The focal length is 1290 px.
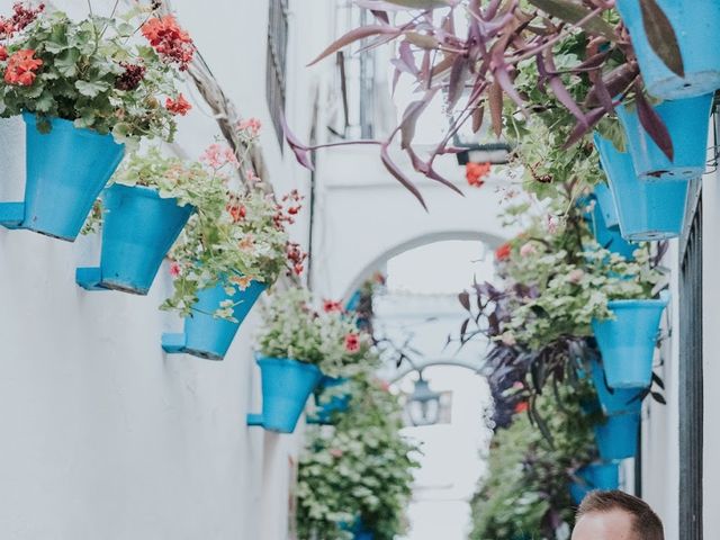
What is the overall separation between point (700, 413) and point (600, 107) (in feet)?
6.24

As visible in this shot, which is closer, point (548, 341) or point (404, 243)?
point (548, 341)

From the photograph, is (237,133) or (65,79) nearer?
(65,79)

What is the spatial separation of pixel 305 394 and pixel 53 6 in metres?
3.01

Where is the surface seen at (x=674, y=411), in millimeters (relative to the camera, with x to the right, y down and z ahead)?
(1177, 529, 4824)

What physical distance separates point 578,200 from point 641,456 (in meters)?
2.34

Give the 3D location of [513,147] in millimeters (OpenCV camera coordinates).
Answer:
(346, -275, 2902)

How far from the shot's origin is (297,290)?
6016 mm

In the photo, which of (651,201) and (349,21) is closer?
(651,201)

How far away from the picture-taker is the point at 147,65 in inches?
109

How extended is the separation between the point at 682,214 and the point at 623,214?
12 cm

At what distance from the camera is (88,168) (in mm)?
2629

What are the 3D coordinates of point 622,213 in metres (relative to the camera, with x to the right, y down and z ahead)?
(0.52, -0.11, 2.54)

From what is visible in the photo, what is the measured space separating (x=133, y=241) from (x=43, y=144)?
1.61ft

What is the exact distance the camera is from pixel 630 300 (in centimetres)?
459

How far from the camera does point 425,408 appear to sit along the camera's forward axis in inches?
441

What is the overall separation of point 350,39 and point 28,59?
2.79 feet

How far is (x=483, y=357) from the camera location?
19.4 feet

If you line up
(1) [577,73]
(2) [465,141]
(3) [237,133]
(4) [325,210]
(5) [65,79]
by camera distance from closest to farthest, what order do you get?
(1) [577,73], (5) [65,79], (3) [237,133], (2) [465,141], (4) [325,210]

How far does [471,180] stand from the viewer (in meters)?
4.73

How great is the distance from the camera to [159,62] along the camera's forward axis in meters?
2.81

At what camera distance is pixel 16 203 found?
262cm

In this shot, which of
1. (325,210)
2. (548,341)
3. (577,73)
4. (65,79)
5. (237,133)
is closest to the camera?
(577,73)
